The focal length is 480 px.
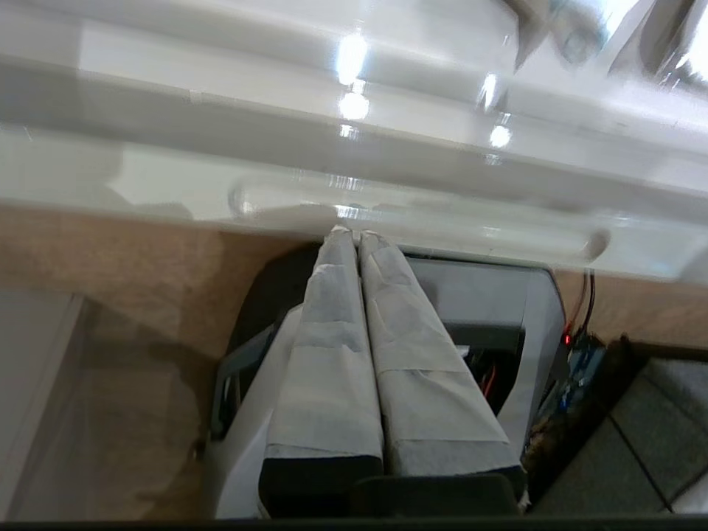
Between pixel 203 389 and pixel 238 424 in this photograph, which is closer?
pixel 238 424

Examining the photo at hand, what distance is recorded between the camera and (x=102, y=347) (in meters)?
0.836

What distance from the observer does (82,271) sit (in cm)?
75.7

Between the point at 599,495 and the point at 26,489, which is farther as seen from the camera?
the point at 599,495

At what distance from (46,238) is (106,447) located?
488 mm

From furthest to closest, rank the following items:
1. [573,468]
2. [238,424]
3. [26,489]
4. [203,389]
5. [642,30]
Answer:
[573,468], [203,389], [238,424], [26,489], [642,30]

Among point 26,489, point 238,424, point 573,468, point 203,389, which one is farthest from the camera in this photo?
point 573,468

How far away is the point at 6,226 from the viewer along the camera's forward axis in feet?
2.255

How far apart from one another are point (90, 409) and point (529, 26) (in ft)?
3.059

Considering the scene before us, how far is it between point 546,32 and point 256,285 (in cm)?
56.7

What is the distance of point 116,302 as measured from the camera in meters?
0.801

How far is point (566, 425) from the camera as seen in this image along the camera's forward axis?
124.5cm

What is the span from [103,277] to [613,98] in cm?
74.8

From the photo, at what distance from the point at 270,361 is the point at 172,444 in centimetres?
51.0

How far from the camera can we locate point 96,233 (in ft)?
2.403

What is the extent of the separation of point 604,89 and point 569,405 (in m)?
1.010

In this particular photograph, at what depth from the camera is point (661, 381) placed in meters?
1.065

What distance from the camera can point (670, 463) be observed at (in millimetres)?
998

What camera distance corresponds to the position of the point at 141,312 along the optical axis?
2.701 ft

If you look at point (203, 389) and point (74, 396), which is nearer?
point (74, 396)

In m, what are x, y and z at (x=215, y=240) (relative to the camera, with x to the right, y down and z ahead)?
(-0.233, -0.043, 0.789)

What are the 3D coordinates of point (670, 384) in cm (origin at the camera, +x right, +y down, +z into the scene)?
(65.6, 24.9, 104.8)

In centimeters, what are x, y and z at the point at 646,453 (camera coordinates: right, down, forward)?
(61.3, 39.8, 105.0)
